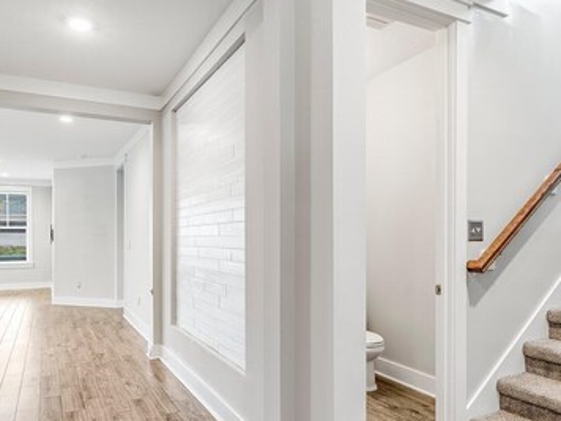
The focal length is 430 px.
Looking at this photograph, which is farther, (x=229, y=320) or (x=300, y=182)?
(x=229, y=320)

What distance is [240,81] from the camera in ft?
8.79

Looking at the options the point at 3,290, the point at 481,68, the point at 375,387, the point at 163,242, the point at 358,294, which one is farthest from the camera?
the point at 3,290

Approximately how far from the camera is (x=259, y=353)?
2.13 m

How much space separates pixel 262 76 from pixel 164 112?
231 centimetres

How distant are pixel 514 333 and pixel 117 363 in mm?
3345

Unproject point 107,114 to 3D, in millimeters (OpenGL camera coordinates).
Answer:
(-1584, 870, -4070)

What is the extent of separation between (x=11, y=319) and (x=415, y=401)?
19.3 feet

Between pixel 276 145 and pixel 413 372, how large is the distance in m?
2.23

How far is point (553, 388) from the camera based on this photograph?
223 centimetres

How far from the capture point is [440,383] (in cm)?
223

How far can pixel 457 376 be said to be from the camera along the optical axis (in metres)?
2.19

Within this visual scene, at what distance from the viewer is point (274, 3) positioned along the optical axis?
1984 millimetres

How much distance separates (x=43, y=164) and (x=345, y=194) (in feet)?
25.6

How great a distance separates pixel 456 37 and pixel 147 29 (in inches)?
75.1

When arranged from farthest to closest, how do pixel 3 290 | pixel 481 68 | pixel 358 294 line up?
pixel 3 290 → pixel 481 68 → pixel 358 294

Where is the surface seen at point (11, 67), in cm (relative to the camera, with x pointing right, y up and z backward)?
(-211, 111, -351)

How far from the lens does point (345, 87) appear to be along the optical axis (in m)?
1.70

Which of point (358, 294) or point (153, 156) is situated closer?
point (358, 294)

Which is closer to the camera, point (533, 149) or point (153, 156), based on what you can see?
point (533, 149)

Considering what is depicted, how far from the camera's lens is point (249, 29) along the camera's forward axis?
240 cm

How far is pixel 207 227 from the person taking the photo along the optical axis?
3.13 meters

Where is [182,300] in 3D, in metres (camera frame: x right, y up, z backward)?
(-0.86, -0.79, -3.73)
